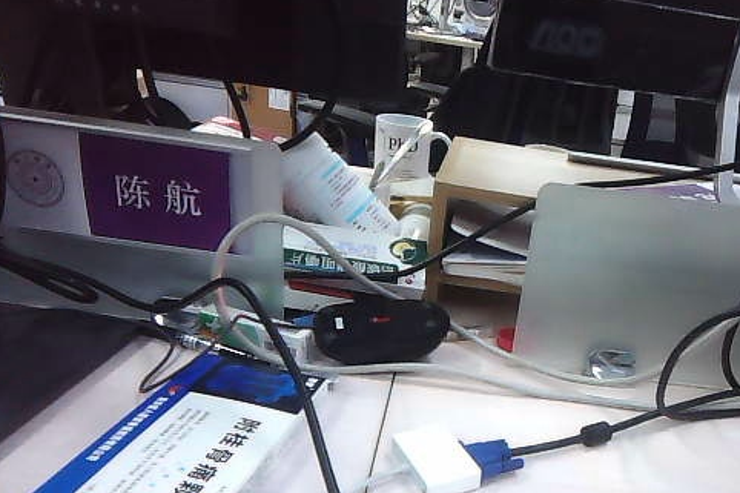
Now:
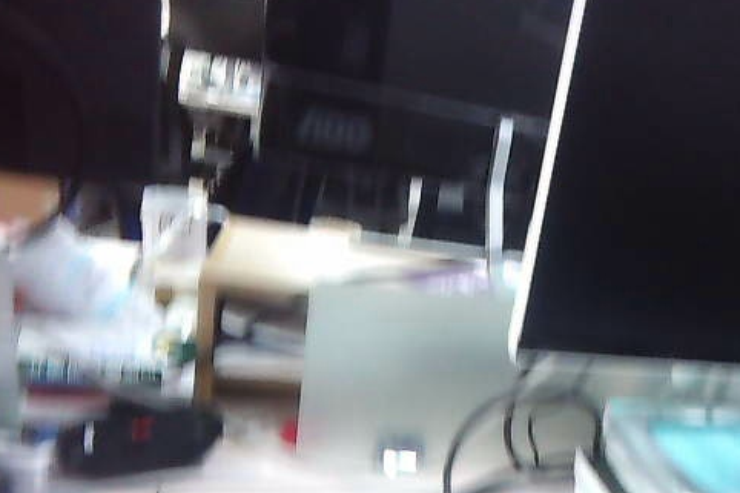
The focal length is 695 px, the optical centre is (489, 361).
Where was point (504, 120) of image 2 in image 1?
out of view
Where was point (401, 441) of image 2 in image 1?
[613, 353]
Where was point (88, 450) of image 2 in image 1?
[339, 328]
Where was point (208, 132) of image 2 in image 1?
[422, 67]
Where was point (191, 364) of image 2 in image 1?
[421, 269]
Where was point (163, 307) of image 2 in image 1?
[396, 217]
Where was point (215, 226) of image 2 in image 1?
[440, 143]
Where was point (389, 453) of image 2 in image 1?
[600, 364]
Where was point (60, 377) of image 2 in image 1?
[316, 268]
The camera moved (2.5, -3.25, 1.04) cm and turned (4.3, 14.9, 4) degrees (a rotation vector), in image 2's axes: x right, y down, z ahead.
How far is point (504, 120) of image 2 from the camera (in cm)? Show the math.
Match in image 1: out of view, so can't triangulate
Depth ≈ 68.8 cm
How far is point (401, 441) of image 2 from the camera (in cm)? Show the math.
Match in image 1: (613, 353)
Lens distortion: small
With the camera's turn undone = (613, 353) rotated by (-4.3, -14.9, -4) degrees = (432, 403)
Shift in y = 403 − 441 = -38 px
Pixels from centre = 403 − 361 = 42 px
Depth = (focal length × move down − pixels from centre × move ahead) / shift = (695 × (-3.25) − 42 × 1.04) / (-38) = (-2258.75 − 43.68) / (-38) = -2302.43 / (-38) = 60.6 cm
